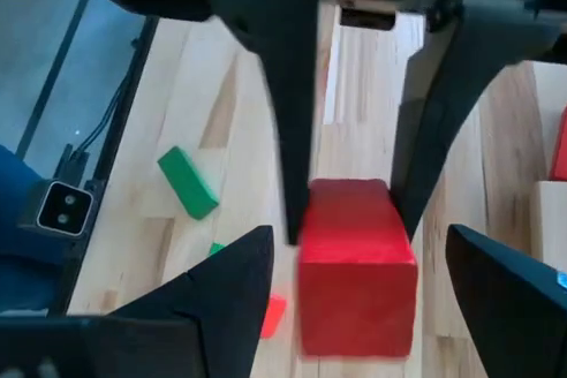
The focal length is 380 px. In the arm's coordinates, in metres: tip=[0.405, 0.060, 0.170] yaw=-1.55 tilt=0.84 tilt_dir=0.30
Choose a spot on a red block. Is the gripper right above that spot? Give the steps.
Red block: pixel (358, 272)
Spot straight below the gripper: (365, 240)
Error right in the image: about 0.002 m
Error up in the image: about -0.012 m
Image right, in the arm's axes = (cos(yaw), sin(yaw)) = (cos(-1.55), sin(-1.55)) = (0.021, -1.000)
Image up, in the arm's axes = (-sin(yaw), cos(yaw)) = (1.000, 0.021)
Move = error right * image right + error up * image up = 0.002 * (0.021, -1.000) + (-0.012) * (1.000, 0.021) = (-0.012, -0.002) m
Target = tip + move = (0.405, 0.060) + (-0.012, -0.002) = (0.393, 0.058) m
Distance to move = sqrt((-0.012)^2 + (-0.002)^2) = 0.012 m
Lined up (within 0.02 m)? 0.012 < 0.02, so yes
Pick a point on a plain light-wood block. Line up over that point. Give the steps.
Plain light-wood block: pixel (564, 248)
Spot straight below the gripper: (365, 240)
Error right in the image: about 0.094 m
Error up in the image: about 0.027 m (measured parallel to the ground, though from here the point appears below the landing spot)
Image right, in the arm's axes = (cos(yaw), sin(yaw)) = (cos(-1.55), sin(-1.55)) = (0.021, -1.000)
Image up, in the arm's axes = (-sin(yaw), cos(yaw)) = (1.000, 0.021)
Move = error right * image right + error up * image up = 0.094 * (0.021, -1.000) + 0.027 * (1.000, 0.021) = (0.029, -0.093) m
Target = tip + move = (0.405, 0.060) + (0.029, -0.093) = (0.434, -0.033) m
Distance to move = sqrt(0.029^2 + (-0.093)^2) = 0.097 m
Lined up to begin with (within 0.02 m)? 0.097 >= 0.02, so no
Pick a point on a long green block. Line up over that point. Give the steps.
Long green block: pixel (197, 197)
Spot straight below the gripper: (365, 240)
Error right in the image: about -0.178 m
Error up in the image: about 0.093 m
Image right, in the arm's axes = (cos(yaw), sin(yaw)) = (cos(-1.55), sin(-1.55)) = (0.021, -1.000)
Image up, in the arm's axes = (-sin(yaw), cos(yaw)) = (1.000, 0.021)
Move = error right * image right + error up * image up = -0.178 * (0.021, -1.000) + 0.093 * (1.000, 0.021) = (0.089, 0.180) m
Target = tip + move = (0.405, 0.060) + (0.089, 0.180) = (0.494, 0.240) m
Distance to move = sqrt(0.089^2 + 0.180^2) = 0.201 m
Lined up to begin with (within 0.02 m)? 0.201 >= 0.02, so no
